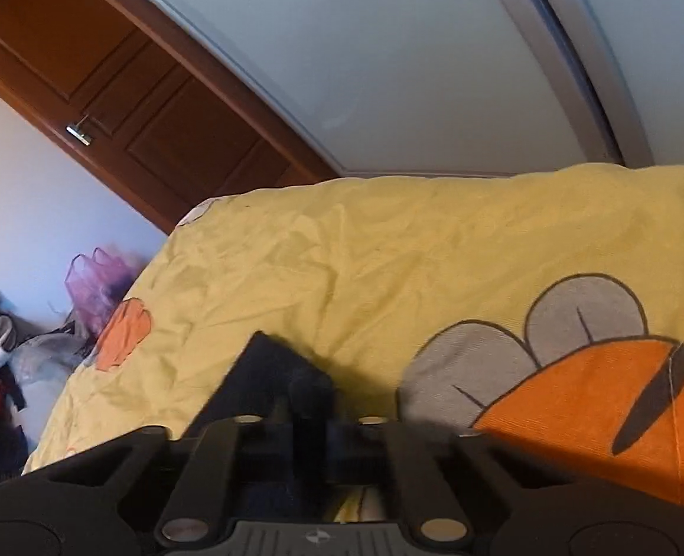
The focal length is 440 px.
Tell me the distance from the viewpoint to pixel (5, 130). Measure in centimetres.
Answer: 153.6
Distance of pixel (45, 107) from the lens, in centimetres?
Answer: 159.1
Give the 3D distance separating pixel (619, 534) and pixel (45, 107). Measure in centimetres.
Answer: 224.7
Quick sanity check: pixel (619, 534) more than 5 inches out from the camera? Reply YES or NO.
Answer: NO
